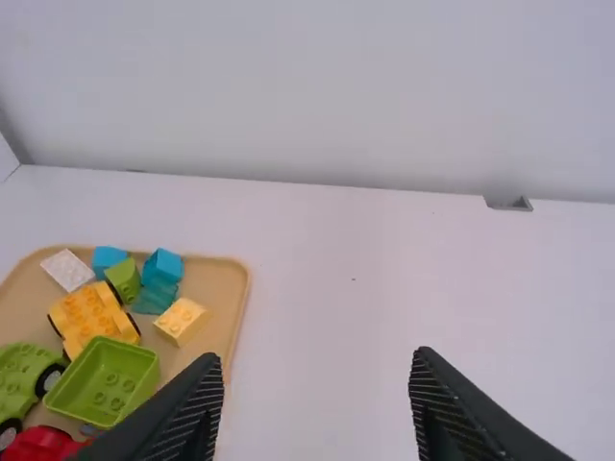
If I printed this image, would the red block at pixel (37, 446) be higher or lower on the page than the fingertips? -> lower
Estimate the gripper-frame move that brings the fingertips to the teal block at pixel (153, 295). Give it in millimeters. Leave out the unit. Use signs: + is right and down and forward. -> (-170, 156, 252)
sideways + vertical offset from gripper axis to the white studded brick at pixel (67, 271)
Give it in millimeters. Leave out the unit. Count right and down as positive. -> (-275, 146)
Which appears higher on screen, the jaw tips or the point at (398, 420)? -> the jaw tips
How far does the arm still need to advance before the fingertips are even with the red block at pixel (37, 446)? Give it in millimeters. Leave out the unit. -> 107
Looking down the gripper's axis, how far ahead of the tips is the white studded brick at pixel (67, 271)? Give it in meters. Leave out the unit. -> 0.281
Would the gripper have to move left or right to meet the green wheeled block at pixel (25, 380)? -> left
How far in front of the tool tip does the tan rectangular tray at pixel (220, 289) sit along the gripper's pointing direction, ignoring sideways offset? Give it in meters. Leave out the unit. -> 0.276
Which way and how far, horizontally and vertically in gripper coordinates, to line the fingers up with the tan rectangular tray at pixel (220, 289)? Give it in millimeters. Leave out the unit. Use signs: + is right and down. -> (-106, 165)
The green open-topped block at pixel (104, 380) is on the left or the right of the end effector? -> left
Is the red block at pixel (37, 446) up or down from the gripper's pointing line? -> down
